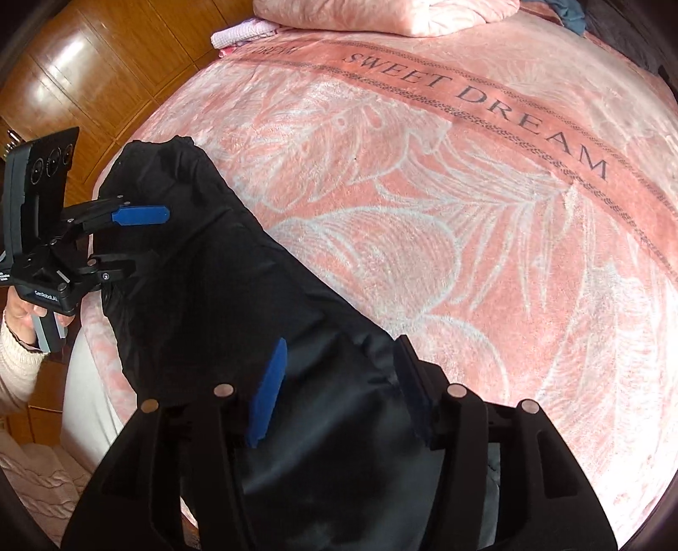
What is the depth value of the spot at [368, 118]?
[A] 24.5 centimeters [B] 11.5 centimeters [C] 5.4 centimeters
[A]

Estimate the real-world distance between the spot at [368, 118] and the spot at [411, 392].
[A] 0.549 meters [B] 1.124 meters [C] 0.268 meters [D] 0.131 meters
[C]

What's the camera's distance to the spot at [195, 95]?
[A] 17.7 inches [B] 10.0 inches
[A]

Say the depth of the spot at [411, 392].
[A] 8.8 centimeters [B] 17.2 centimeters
[A]

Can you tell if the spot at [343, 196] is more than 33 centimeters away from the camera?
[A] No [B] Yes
[A]

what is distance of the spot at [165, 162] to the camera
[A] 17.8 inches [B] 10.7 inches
[B]

